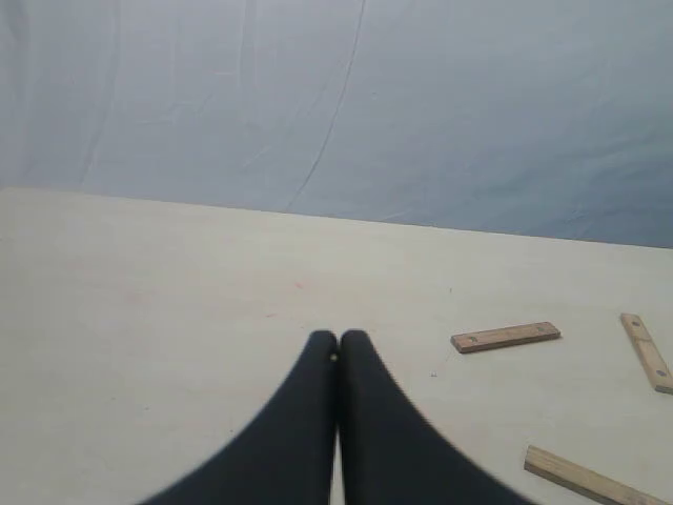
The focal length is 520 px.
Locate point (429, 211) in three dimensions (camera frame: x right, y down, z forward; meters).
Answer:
(0.153, -0.028, 0.831)

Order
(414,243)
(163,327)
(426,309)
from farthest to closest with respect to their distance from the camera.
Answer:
(414,243), (426,309), (163,327)

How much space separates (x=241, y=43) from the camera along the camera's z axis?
2.396 feet

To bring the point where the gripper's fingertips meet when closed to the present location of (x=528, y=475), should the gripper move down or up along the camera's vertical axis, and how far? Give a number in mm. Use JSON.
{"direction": "down", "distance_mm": 135}

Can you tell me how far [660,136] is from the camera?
79.2cm

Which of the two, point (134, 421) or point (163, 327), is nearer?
point (134, 421)

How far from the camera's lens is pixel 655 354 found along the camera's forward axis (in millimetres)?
489

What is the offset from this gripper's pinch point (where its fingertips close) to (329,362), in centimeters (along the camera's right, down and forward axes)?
(-0.3, -0.7, -2.1)

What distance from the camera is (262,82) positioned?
750 millimetres

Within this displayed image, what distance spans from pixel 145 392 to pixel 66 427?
55 mm

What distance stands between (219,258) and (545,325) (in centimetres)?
34.9

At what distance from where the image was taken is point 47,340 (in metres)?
0.431

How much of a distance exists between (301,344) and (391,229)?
0.927 ft

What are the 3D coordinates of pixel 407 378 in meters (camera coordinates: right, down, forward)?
(0.060, 0.124, 0.431)

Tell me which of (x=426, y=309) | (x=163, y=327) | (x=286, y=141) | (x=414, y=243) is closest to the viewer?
(x=163, y=327)

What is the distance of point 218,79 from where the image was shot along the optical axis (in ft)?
2.453

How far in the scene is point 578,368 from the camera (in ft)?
1.526

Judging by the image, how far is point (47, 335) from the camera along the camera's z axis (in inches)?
17.23

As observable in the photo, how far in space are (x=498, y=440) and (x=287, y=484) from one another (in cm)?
36.4

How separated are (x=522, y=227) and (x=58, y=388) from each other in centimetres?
69.8

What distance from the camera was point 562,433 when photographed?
0.392 meters

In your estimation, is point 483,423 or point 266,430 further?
point 483,423

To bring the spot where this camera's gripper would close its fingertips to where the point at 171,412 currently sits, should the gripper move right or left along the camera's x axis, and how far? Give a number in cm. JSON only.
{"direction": "left", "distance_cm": 11.8}

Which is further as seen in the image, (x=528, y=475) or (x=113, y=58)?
(x=113, y=58)

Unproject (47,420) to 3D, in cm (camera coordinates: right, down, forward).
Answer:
(-19.6, 13.1, 35.8)

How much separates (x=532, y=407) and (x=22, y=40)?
0.756 metres

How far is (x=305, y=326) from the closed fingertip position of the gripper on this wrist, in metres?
0.368
